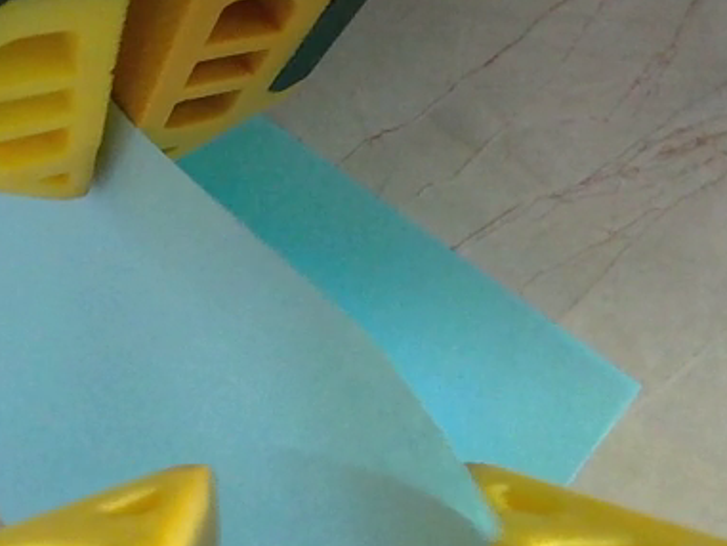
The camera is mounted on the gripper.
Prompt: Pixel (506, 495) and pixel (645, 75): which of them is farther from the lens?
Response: pixel (645, 75)

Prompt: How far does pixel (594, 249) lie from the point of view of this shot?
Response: approx. 11.6 centimetres

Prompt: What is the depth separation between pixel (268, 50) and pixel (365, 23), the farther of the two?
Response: approx. 3.5 centimetres

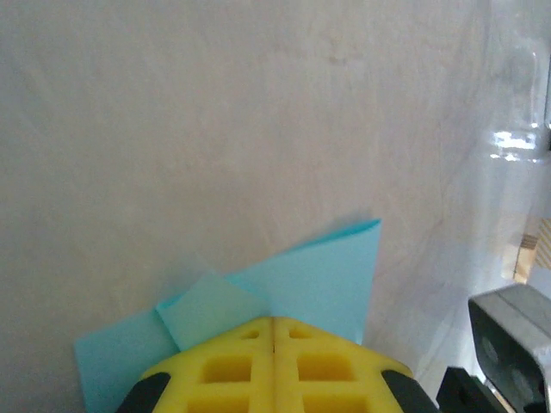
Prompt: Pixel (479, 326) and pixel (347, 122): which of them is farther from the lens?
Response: pixel (479, 326)

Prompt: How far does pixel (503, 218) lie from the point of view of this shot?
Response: approx. 30.4 centimetres

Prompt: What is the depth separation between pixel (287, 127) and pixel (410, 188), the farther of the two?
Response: approx. 6.0 centimetres

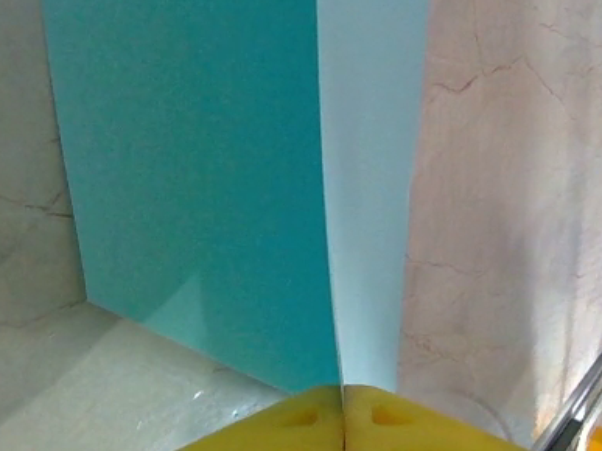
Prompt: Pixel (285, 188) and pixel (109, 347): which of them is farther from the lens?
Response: pixel (109, 347)

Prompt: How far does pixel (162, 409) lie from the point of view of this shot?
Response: approx. 12.2 centimetres

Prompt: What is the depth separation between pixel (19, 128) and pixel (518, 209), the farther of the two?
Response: approx. 17.3 centimetres

